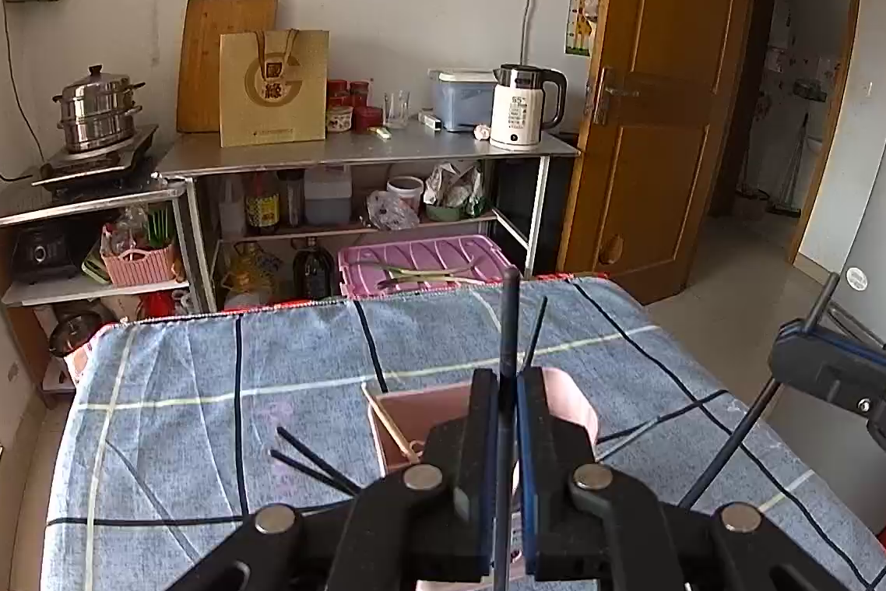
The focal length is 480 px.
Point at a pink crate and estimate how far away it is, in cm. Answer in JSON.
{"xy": [478, 258], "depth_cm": 155.0}
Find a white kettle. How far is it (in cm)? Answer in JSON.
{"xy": [517, 124], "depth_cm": 130.2}
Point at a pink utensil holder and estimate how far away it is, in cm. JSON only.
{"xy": [413, 409], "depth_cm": 31.7}
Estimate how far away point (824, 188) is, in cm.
241.6
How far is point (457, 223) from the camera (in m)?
1.674
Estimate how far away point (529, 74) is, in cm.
125.7
